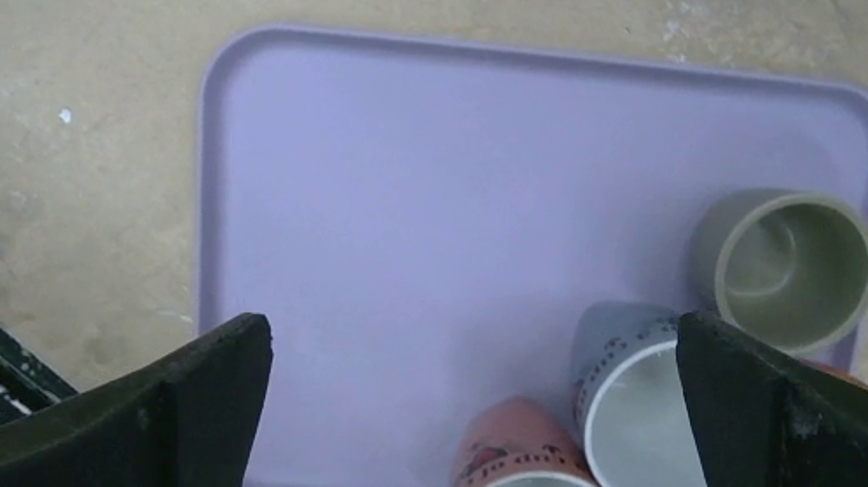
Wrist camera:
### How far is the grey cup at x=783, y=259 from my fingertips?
The grey cup at x=783, y=259 is 21.7 cm away.

